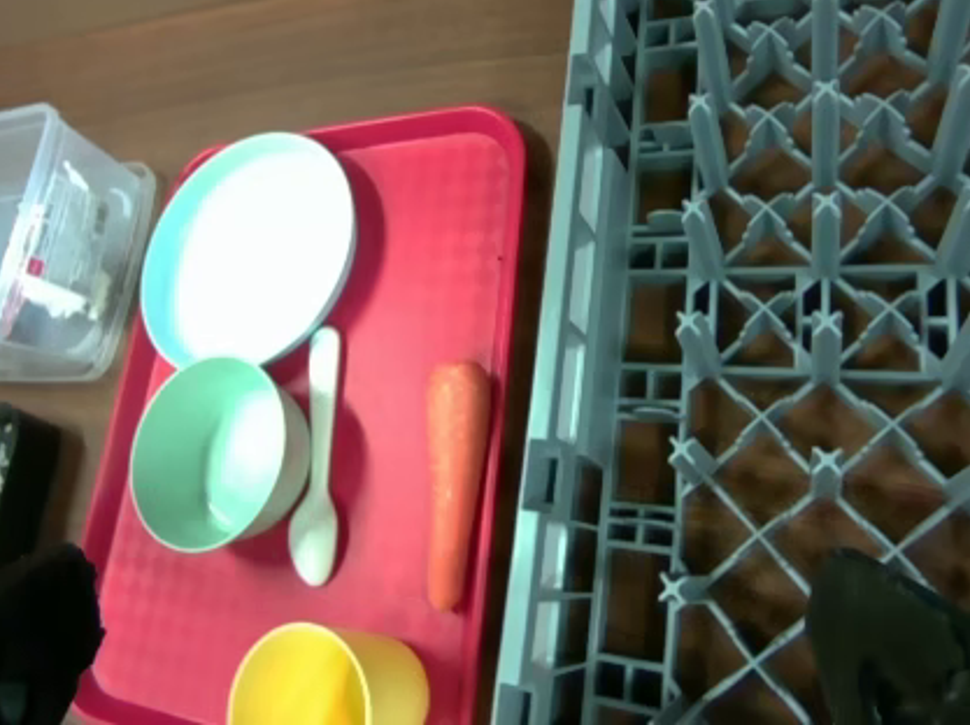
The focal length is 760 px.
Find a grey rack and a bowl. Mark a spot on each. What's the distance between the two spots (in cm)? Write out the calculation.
Grey rack: pixel (868, 349), depth: about 35.0 cm
Bowl: pixel (222, 426), depth: about 50.1 cm
Difference in the image plane: about 35.2 cm
Depth difference = 50.1 - 35.0 = 15.1 cm
Total distance = sqrt(difference in the image plane^2 + depth difference^2) = sqrt(35.2^2 + 15.1^2) = 38.3 cm
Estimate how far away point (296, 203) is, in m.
0.540
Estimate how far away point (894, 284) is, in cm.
35.6
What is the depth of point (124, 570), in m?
0.505
